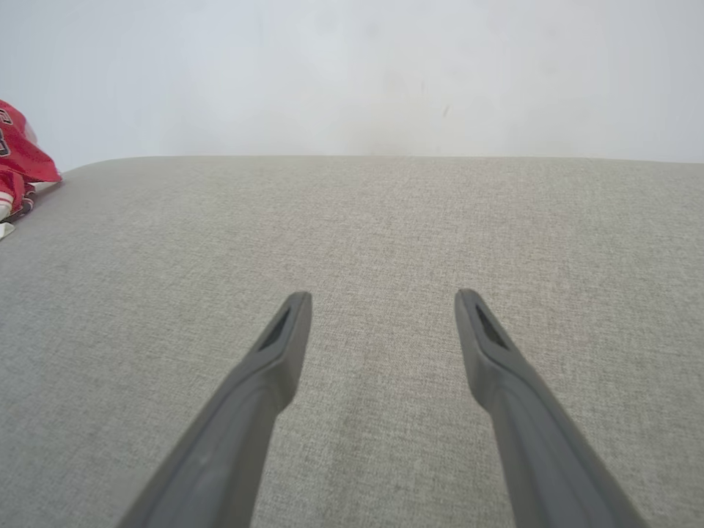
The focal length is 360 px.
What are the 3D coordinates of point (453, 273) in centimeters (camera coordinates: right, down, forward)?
(6.0, 0.5, 20.8)

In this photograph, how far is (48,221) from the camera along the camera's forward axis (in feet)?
1.248

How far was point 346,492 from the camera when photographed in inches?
5.12

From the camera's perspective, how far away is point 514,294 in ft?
0.609

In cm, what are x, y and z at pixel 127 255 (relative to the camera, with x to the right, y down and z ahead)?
(-16.5, -0.6, 28.5)

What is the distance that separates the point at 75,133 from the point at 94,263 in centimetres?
74.1

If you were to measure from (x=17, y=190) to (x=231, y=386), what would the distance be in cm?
48.3

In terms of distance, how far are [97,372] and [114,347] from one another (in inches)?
0.63

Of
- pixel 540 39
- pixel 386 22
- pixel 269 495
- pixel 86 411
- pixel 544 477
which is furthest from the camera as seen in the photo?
pixel 386 22

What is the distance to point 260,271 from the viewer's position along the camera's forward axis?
24.1cm

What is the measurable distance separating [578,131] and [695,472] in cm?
49.5

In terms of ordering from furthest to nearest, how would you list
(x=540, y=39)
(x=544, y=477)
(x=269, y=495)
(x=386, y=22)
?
(x=386, y=22) > (x=540, y=39) > (x=269, y=495) > (x=544, y=477)

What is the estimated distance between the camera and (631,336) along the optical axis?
15.1 cm

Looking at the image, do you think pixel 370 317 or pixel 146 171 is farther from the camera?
pixel 146 171

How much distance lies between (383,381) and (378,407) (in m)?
0.012

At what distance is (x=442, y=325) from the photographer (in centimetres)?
17.9

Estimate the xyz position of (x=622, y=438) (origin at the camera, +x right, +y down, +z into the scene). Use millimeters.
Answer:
(103, 66, 119)

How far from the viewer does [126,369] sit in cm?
19.9

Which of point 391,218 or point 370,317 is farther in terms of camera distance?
point 391,218

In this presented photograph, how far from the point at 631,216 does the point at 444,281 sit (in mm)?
145

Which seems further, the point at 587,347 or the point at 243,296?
the point at 243,296

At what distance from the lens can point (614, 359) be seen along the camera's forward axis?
14.4 cm

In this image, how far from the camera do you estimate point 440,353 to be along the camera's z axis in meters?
0.166
